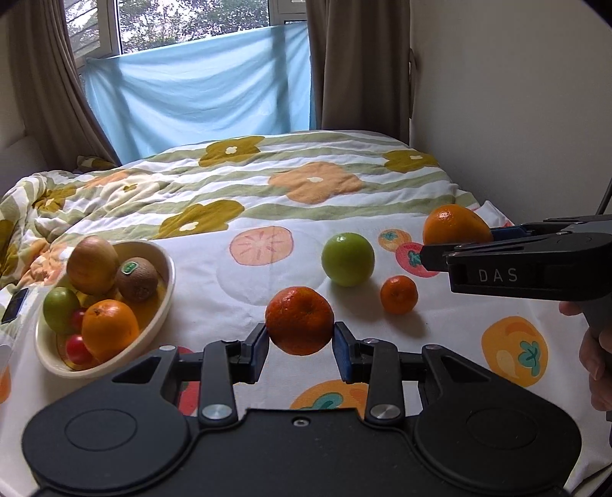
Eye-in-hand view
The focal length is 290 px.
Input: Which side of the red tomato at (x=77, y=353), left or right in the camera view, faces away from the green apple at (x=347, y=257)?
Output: left
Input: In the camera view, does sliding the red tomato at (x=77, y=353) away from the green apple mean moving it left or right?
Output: left
